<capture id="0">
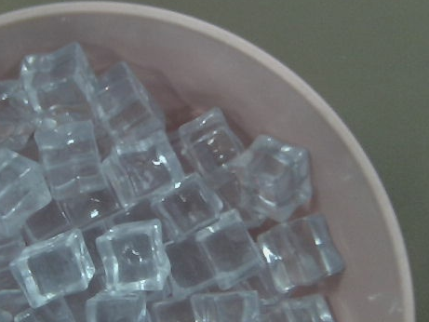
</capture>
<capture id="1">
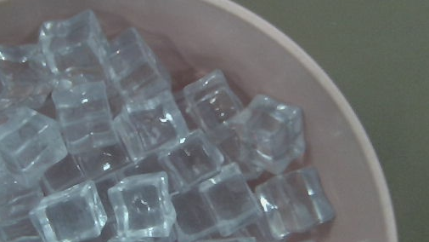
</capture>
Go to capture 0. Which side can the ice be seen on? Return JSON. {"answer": "left"}
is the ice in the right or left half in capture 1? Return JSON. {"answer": "left"}
